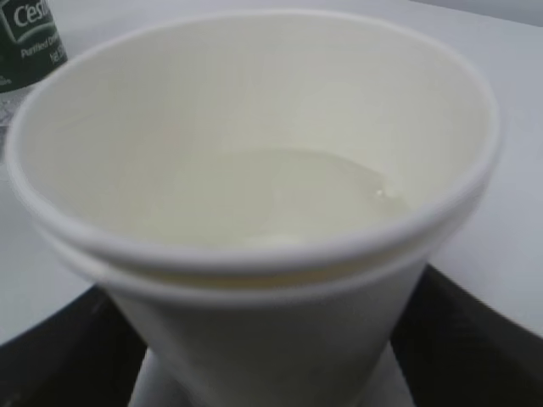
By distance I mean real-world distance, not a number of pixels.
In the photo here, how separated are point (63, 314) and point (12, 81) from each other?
0.165 metres

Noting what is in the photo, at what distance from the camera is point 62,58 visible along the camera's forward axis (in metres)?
0.232

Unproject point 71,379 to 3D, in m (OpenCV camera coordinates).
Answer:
(-0.035, 0.033, 0.073)

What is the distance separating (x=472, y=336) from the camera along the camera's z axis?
7.6 centimetres

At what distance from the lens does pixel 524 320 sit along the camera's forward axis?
12.9cm

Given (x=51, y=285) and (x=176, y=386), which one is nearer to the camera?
(x=176, y=386)

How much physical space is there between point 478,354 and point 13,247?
6.23 inches

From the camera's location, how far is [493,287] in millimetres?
137

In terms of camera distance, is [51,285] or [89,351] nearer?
[89,351]

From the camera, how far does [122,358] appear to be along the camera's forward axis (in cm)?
9.7

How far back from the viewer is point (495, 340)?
0.074 m

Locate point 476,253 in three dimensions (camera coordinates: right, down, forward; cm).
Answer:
(7.2, 2.3, 14.8)

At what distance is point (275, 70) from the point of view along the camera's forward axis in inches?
4.90

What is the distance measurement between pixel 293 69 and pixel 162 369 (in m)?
0.096

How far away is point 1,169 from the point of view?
195mm

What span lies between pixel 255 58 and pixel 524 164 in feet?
0.438

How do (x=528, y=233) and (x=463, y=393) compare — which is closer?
(x=463, y=393)
